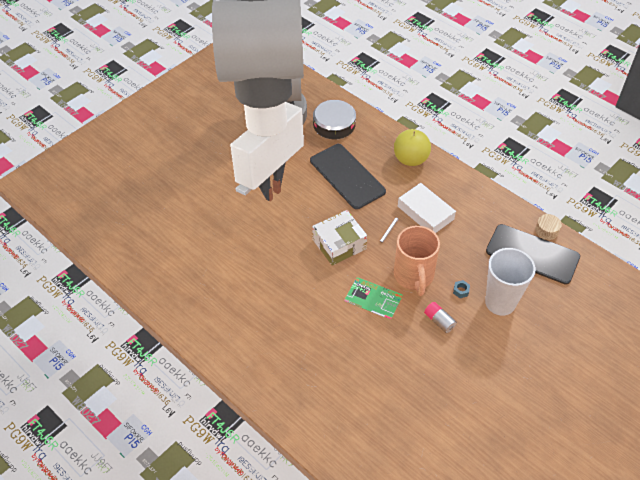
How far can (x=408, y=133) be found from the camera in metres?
1.478

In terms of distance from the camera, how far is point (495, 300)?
1276 mm

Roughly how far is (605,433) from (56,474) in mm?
1429

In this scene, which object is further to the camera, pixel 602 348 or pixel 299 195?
pixel 299 195

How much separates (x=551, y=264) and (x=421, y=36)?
1.913 meters

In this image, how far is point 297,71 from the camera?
34.59 inches

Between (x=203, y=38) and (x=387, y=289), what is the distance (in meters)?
2.034

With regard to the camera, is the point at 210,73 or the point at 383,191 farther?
the point at 210,73

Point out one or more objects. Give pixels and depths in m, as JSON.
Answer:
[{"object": "cup", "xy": [508, 271], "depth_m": 1.297}, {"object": "mug", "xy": [416, 268], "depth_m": 1.291}]

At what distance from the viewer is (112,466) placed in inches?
80.28

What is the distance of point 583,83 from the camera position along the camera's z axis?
9.531 ft

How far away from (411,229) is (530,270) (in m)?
0.204

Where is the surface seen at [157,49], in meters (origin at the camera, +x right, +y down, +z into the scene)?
(-0.629, -0.738, 3.049)

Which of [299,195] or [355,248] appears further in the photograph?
[299,195]

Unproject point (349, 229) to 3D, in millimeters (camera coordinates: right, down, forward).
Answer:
(51, -18, 1370)

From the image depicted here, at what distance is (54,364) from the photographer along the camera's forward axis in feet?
7.287

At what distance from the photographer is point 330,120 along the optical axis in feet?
5.059

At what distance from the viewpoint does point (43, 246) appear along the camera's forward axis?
2.475 meters
